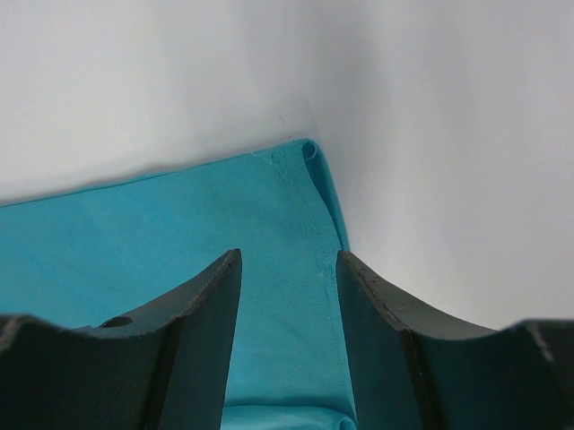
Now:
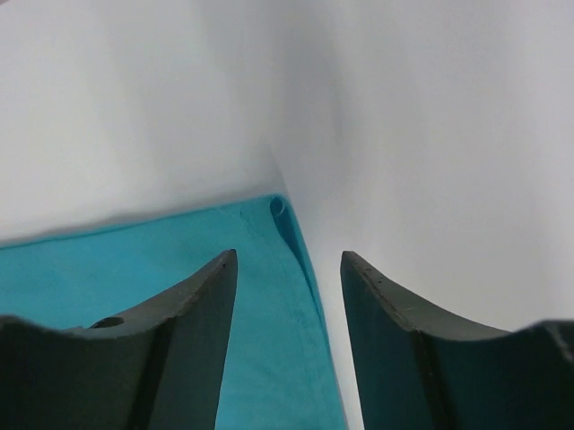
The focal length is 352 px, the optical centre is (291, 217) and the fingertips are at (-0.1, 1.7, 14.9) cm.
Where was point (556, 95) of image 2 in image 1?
out of view
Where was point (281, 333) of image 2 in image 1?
[308, 289]
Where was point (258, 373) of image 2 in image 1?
[283, 331]
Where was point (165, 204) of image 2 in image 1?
[197, 152]
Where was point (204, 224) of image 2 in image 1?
[235, 170]
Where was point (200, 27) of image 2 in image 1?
out of view
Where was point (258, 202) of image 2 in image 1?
[290, 146]
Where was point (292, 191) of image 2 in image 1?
[325, 134]
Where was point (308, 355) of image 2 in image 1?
[335, 313]
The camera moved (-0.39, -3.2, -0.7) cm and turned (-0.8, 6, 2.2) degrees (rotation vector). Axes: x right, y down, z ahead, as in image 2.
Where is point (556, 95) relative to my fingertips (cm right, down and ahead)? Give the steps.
In image 1: out of view, so can't triangulate
Depth by eye ≈ 15.7 cm
Right of the camera ≈ 12.0 cm
Down from the camera ≈ -5.5 cm
From the fingertips = (right, down, depth) − fingertips = (12.0, -5.5, 15.7) − (-0.1, 1.7, 14.9) = (12.1, -7.2, 0.8) cm
Between the fingers? no
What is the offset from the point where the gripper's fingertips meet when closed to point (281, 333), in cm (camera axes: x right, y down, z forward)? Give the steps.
In image 1: (308, 289)
Lens distortion: small
With the camera's turn undone = (308, 289) rotated by (0.8, -6, -2.2) degrees = (274, 284)
Parallax in y = 284 − 333 = -49 px
Pixels from centre = 284 − 217 = 67 px
Depth = (focal length × move down − pixels from centre × move ahead) ÷ parallax = (352 × (-3.2) − 67 × (-0.7)) ÷ (-49) = (-1126.4 − (-46.9)) ÷ (-49) = -1079.5 ÷ (-49) = 22.0 cm
Right of the camera = (x − centre x) × depth ÷ focal length = (281 − 291) × 22.0 ÷ 352 = -0.6 cm
Down from the camera = (y − centre y) × depth ÷ focal length = (333 − 217) × 22.0 ÷ 352 = 7.2 cm
From the fingertips = (right, down, depth) − fingertips = (-0.6, 7.2, 22.0) − (-0.1, 1.7, 14.9) = (-0.5, 5.5, 7.1) cm
Between the fingers? no
